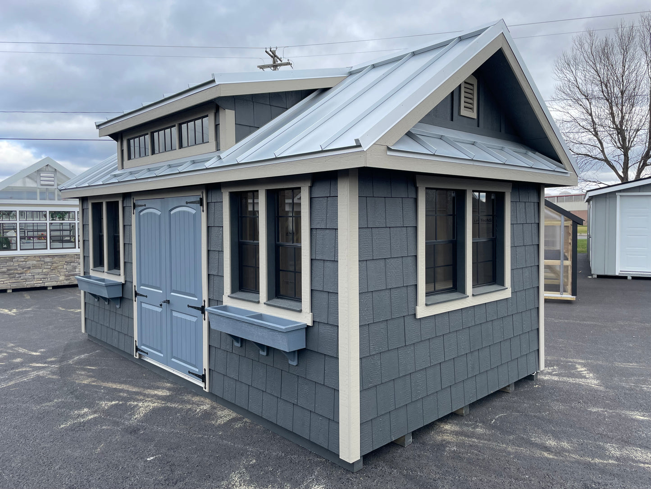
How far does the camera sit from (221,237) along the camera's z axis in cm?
460

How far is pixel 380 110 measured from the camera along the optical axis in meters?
3.51

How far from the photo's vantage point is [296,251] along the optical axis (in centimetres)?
403

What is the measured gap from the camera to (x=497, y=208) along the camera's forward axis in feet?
15.9

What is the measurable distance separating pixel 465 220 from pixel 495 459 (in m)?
2.09

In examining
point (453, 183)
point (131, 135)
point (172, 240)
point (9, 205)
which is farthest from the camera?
point (9, 205)

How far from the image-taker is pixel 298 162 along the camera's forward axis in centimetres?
341

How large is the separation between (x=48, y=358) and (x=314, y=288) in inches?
198

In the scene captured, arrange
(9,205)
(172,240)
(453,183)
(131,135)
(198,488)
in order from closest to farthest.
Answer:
(198,488), (453,183), (172,240), (131,135), (9,205)

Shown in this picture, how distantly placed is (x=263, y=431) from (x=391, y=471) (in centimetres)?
130

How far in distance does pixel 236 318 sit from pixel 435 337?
1793mm

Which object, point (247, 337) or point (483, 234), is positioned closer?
point (247, 337)

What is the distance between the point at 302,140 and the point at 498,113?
254 cm

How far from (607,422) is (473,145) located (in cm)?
297

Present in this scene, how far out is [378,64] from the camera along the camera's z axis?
5.02 meters

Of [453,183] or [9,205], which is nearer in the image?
[453,183]

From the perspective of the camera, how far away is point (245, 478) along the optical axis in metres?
3.42

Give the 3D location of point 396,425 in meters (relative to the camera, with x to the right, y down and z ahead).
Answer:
(0.59, 1.51, 3.77)

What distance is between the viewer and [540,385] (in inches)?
210

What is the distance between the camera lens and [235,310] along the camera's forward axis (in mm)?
4383

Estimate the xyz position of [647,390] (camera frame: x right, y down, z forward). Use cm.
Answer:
(366, 166, 511)

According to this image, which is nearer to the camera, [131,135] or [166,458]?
[166,458]

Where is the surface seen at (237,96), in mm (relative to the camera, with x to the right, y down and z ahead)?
(-913, -1533, 4668)
